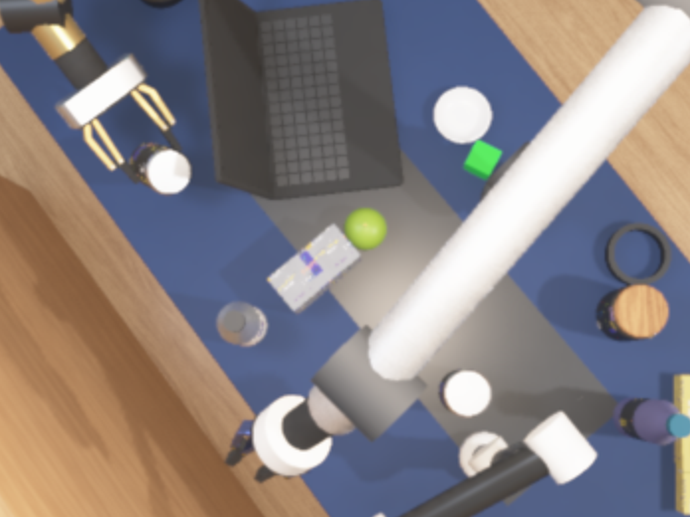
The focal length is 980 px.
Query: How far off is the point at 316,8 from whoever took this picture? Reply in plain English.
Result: The distance from the camera to the point at 316,8 is 153 centimetres.
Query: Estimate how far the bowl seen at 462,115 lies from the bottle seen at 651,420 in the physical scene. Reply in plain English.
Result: The straight-line distance between the bottle seen at 651,420 and the bowl seen at 462,115 is 54 centimetres.
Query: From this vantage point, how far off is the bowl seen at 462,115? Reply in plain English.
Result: Judging by eye, the bowl seen at 462,115 is 151 centimetres from the camera.
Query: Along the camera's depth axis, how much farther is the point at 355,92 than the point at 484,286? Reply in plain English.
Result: The difference in camera distance, the point at 355,92 minus the point at 484,286, is 56 centimetres.
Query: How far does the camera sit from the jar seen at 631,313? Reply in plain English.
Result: The depth of the jar seen at 631,313 is 135 centimetres.
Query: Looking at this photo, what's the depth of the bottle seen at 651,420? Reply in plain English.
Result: The distance between the lens and the bottle seen at 651,420 is 129 centimetres.
